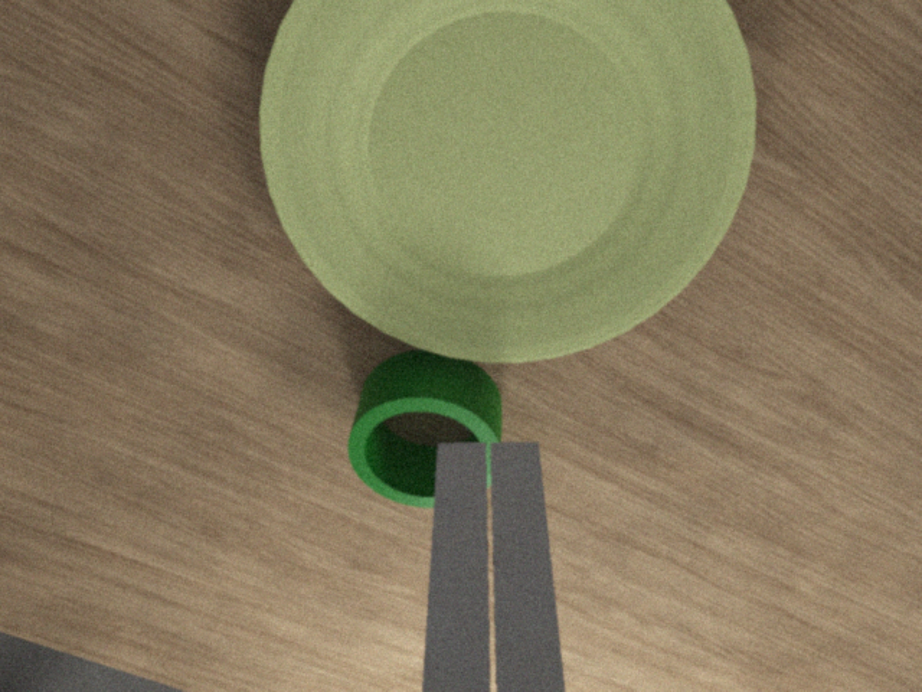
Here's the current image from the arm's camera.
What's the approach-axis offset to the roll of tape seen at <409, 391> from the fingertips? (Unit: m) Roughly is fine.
Approx. 0.22 m.
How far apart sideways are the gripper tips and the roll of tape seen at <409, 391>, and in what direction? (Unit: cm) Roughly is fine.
Left 4 cm.
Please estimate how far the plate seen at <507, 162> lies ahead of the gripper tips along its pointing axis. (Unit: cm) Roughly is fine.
Approx. 25 cm.
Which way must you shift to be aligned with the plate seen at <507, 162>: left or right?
Right.
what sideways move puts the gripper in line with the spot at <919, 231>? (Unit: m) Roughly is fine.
Right 0.24 m.
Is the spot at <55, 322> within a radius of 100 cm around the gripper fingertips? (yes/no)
Yes.
